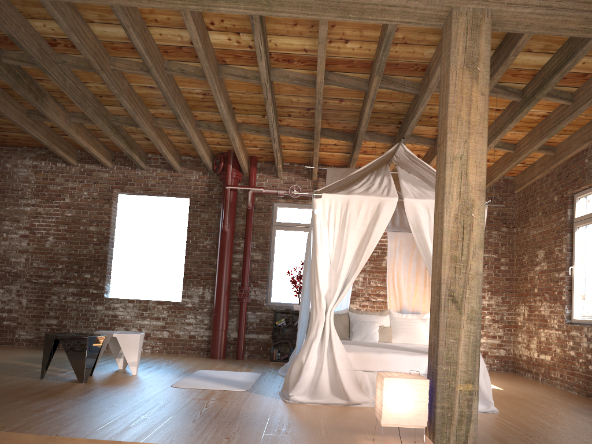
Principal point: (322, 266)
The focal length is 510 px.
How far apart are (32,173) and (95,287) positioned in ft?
7.31

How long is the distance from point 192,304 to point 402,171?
4470mm

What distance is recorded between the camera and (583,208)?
686cm

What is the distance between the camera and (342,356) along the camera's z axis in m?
5.15

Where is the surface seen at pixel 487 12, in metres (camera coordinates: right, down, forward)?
(1.17, -1.80, 3.62)

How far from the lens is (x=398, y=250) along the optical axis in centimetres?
745

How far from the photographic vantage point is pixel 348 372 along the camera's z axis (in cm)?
510

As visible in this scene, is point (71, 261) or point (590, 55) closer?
point (590, 55)

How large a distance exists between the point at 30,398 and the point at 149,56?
3.41m

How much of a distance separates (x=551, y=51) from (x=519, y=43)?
790 mm

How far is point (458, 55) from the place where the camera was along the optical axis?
3596 mm

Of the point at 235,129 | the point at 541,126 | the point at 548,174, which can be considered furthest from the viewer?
the point at 548,174

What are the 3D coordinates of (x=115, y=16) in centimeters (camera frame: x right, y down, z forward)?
(-197, -237, 484)

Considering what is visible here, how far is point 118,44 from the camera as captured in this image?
532 centimetres

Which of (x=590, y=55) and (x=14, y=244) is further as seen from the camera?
(x=14, y=244)

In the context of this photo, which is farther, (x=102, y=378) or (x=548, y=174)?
(x=548, y=174)

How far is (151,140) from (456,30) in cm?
501

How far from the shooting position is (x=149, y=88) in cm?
630

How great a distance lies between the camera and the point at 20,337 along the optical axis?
333 inches

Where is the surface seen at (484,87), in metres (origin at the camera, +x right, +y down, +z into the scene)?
(1.14, -1.25, 3.58)

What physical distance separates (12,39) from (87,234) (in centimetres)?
423

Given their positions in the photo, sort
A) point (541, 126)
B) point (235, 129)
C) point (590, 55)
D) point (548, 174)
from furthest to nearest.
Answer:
point (548, 174) > point (235, 129) > point (541, 126) > point (590, 55)

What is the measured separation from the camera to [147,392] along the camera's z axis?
5.06 meters
